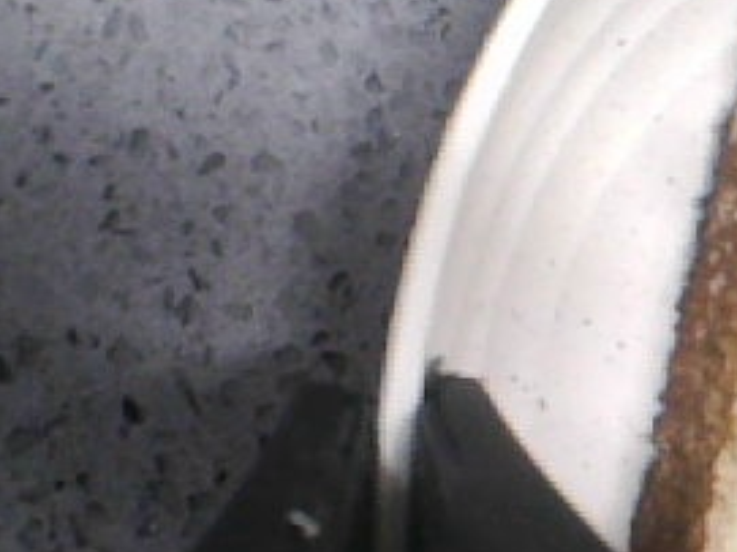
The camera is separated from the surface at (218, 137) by 5 in.
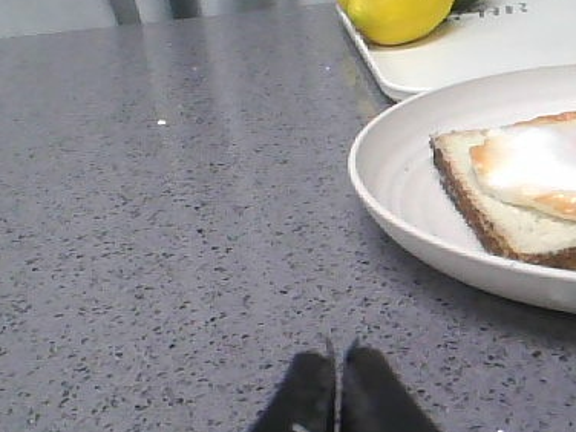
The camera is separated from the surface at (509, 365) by 8 in.
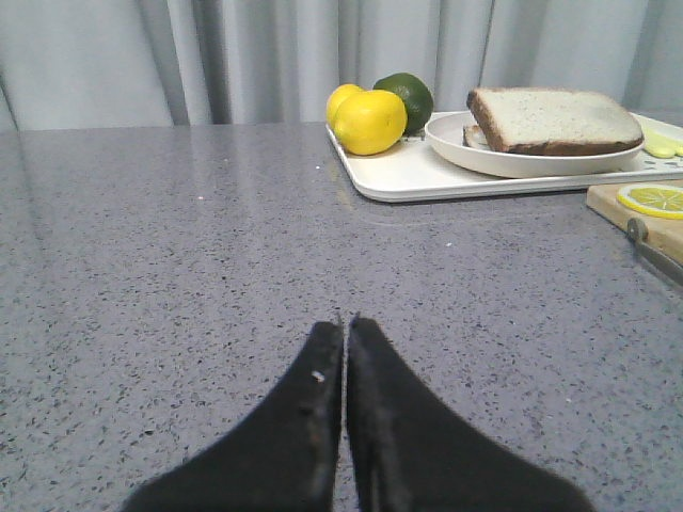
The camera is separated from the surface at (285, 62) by 28 in.
